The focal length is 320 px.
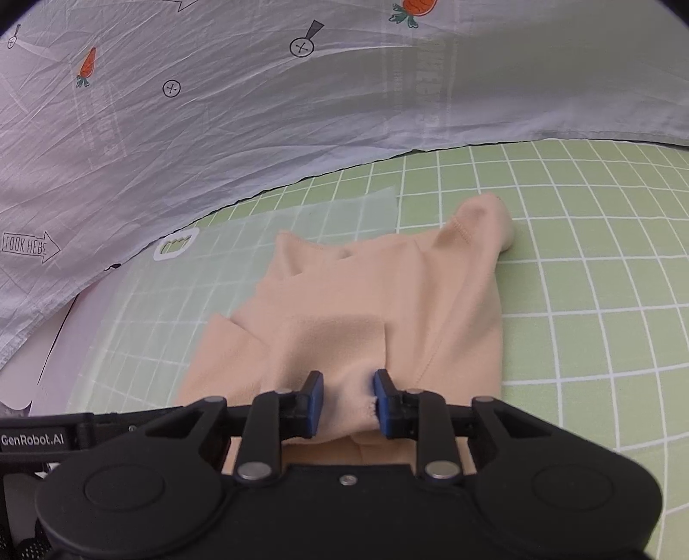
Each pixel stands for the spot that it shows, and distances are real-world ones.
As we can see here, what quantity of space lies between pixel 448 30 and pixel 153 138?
42.0cm

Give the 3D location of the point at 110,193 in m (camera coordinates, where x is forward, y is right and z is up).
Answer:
(0.407, -0.407, 0.179)

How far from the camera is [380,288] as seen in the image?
21.7 cm

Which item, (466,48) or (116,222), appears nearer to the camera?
(466,48)

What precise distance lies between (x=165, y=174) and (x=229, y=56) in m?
0.21

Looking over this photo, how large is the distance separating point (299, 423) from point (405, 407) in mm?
34

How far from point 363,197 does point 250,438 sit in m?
0.29

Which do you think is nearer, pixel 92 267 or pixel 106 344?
pixel 106 344

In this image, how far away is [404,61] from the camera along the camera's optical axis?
11.02 inches

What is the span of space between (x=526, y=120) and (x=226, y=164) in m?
0.40

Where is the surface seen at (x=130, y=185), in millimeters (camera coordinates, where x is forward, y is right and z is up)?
(410, -363, 185)

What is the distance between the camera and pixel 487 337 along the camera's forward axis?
0.17 meters

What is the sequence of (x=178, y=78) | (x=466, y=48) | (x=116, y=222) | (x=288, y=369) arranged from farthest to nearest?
1. (x=116, y=222)
2. (x=178, y=78)
3. (x=466, y=48)
4. (x=288, y=369)

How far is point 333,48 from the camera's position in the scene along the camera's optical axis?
278 millimetres

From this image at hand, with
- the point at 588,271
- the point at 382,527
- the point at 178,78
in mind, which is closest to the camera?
the point at 382,527

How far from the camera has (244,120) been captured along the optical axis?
1.182 feet

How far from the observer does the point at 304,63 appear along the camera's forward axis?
29.7 centimetres

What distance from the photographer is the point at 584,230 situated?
211mm

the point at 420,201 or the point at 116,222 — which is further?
the point at 116,222

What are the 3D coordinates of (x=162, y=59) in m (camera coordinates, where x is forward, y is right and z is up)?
(0.279, -0.250, 0.317)

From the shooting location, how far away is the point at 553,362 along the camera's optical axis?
169 mm

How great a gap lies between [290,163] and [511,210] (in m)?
0.29

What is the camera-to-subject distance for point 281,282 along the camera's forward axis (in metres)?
0.26
